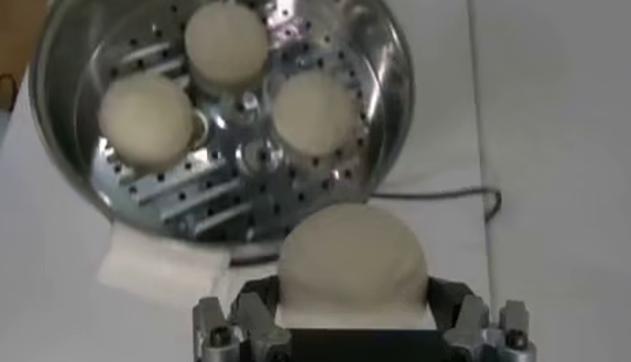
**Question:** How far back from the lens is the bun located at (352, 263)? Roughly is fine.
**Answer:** 19 centimeters

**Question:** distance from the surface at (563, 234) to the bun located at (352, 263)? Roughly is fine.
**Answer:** 51 centimeters

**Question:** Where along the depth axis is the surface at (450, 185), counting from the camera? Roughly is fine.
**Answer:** 59 centimeters

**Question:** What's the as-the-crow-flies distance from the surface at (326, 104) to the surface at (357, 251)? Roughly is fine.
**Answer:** 22 centimeters

